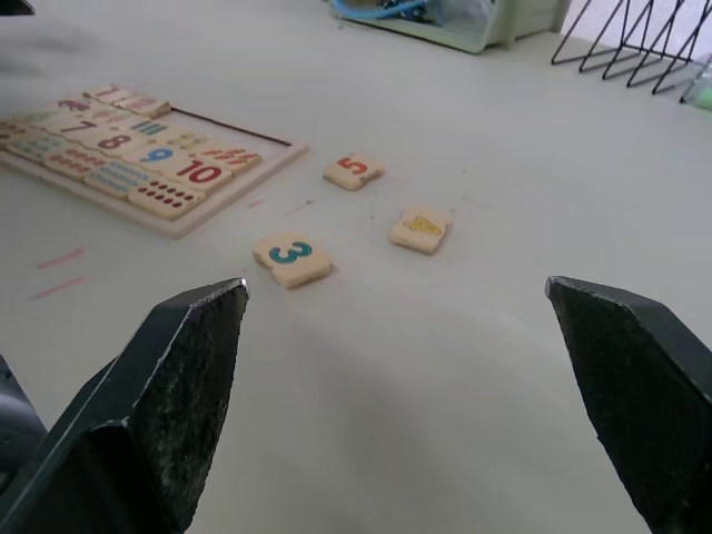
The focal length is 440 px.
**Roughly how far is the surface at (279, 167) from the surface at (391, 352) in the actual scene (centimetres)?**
16.1 cm

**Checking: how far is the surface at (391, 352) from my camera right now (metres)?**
0.175 m

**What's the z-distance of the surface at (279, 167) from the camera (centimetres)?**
28.5 cm

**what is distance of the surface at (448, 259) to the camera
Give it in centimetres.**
22.3 cm

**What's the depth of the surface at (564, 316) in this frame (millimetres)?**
93 mm

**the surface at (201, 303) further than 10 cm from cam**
No

